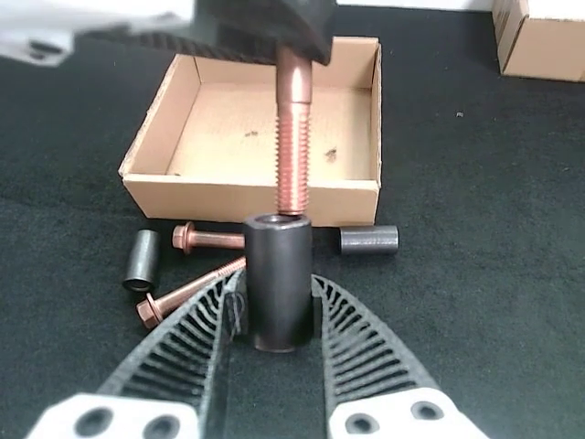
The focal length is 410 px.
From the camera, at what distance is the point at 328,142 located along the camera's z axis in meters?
0.32

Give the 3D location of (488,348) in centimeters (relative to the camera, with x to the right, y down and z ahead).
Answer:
(9.8, 6.8, 21.9)

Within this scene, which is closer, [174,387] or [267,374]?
[174,387]

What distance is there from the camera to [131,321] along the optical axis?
23.7cm

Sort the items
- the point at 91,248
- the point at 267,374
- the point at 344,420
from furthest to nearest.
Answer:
the point at 91,248 > the point at 267,374 > the point at 344,420

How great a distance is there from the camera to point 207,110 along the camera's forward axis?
348mm

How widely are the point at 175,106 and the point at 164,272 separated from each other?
135 mm

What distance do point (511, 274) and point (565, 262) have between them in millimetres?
35

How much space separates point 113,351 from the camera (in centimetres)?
22.6

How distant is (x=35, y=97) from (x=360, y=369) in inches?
16.05

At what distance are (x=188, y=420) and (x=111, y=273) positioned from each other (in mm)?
210

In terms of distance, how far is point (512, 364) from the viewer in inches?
8.41

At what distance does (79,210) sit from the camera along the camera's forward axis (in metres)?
0.29

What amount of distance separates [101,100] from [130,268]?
0.20 metres

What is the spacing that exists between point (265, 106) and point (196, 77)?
0.219 feet

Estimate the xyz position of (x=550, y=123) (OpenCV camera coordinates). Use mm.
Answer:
(195, -76, 326)

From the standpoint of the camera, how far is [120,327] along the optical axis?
235 millimetres

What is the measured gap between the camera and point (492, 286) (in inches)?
9.50

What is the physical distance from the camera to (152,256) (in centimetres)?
25.3

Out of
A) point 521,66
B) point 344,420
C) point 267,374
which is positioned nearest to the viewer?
point 344,420

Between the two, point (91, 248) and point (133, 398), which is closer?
point (133, 398)

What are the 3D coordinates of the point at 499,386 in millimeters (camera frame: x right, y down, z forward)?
(99, 83, 208)

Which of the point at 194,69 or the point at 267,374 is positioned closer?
the point at 267,374
